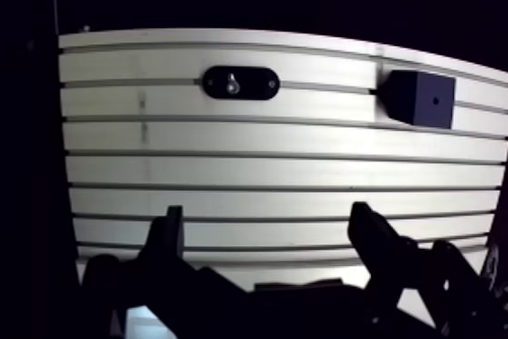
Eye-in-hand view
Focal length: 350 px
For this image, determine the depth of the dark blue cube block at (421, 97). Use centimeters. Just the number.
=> 39.2
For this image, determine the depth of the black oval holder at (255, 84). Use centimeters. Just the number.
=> 44.8
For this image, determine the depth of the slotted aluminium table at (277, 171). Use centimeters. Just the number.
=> 49.6
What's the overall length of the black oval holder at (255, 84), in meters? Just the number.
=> 0.108
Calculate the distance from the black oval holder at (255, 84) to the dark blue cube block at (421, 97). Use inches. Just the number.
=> 9.1
